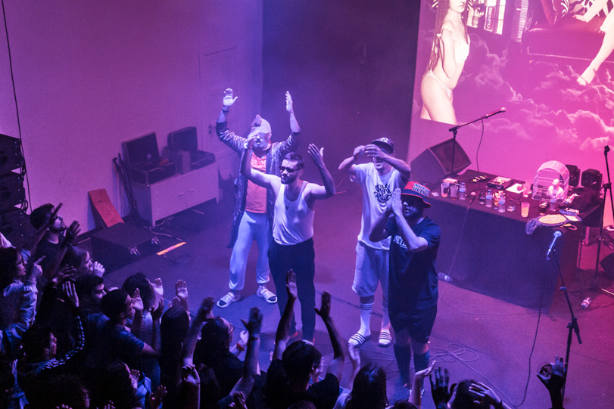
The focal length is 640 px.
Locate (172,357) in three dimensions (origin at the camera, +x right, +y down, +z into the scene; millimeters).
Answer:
(-741, 846, 3502)

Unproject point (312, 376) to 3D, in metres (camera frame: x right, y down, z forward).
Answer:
(0.02, 0.89, 3.35)

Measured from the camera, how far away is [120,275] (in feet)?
21.7

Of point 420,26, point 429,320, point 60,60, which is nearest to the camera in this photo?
point 429,320

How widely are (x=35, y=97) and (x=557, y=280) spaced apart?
18.2ft

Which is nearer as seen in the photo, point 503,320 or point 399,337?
point 399,337

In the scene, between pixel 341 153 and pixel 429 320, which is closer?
pixel 429 320

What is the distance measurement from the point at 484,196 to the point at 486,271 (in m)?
0.76

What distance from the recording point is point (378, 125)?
877cm

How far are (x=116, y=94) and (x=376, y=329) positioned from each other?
410 cm

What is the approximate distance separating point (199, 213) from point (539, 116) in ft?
14.0

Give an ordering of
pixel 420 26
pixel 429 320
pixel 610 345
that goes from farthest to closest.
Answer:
pixel 420 26 → pixel 610 345 → pixel 429 320

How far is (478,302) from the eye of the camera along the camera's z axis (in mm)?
6400

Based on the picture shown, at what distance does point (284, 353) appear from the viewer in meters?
3.19

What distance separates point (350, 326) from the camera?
5.83 m

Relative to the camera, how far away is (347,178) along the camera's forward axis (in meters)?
9.02

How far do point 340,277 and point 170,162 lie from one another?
106 inches

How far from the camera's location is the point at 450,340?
5711mm

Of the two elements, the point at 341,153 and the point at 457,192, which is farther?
the point at 341,153

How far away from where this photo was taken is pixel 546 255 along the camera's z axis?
240 inches

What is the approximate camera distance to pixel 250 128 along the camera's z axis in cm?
962

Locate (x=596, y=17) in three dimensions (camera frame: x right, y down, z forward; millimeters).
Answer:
(3094, -2020, 7203)

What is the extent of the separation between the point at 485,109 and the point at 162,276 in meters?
4.39
